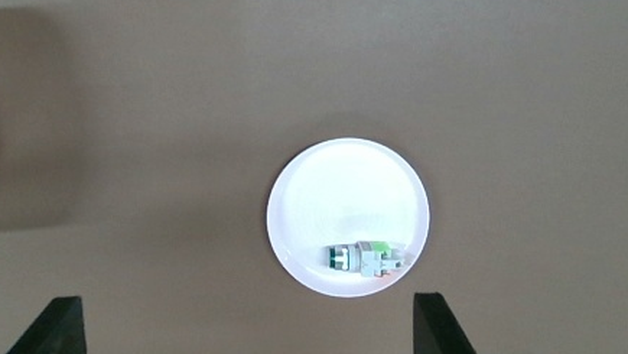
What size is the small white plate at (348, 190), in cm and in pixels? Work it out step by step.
True size ≈ 18.3 cm
Edges: (291, 274), (404, 161)
Size in pixels = √((404 - 291)² + (274 - 161)²) = 160 px
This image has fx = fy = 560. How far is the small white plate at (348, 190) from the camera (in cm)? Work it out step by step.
Distance = focal length · true size / size in pixels = 560 · 18.3 / 160 = 64.0 cm
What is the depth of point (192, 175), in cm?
64.6
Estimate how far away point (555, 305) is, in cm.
65.4
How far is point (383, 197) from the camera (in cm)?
64.1
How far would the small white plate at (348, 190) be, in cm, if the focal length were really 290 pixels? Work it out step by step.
Distance = focal length · true size / size in pixels = 290 · 18.3 / 160 = 33.2 cm
